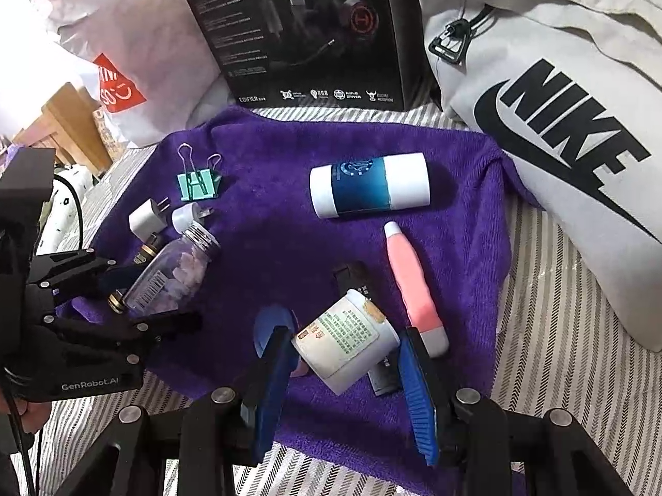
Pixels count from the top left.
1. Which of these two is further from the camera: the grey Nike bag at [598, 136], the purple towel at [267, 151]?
purple towel
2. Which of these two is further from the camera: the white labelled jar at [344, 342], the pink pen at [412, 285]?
pink pen
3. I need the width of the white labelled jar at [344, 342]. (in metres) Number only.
0.031
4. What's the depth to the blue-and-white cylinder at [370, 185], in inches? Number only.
7.5
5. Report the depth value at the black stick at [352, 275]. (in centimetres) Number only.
18.3
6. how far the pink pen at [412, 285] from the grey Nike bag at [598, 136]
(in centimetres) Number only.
12.9
